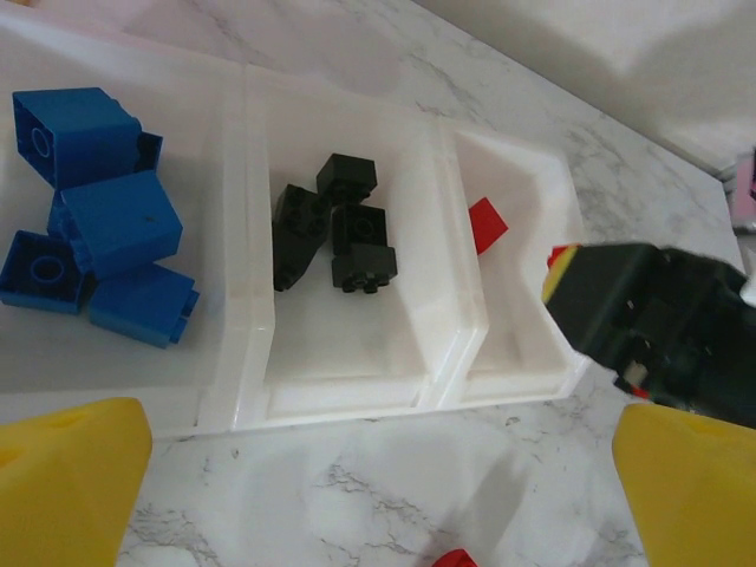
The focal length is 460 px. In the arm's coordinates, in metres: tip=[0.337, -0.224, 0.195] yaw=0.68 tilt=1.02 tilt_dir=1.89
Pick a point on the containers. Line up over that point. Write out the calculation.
Containers: at (354, 409)
Going straight down, the gripper lands at: (210, 454)
Gap right in the image ≈ 0.066 m
Gap up in the image ≈ 0.025 m
Image right, in the arm's axes = (cos(yaw), sin(yaw)) = (cos(0.68), sin(0.68)) = (0.778, 0.629)
Image up, in the arm's axes = (-sin(yaw), cos(yaw)) = (-0.629, 0.778)
Move = gap right × image right + gap up × image up = 0.066 × (0.778, 0.629) + 0.025 × (-0.629, 0.778) = (0.036, 0.061) m
New position = tip + move = (0.337, -0.224) + (0.036, 0.061) = (0.373, -0.163) m
Distance to move = √(0.036² + 0.061²) = 0.071 m
Lined up before the move (within 0.02 m)? 0.071 ≥ 0.02, so no
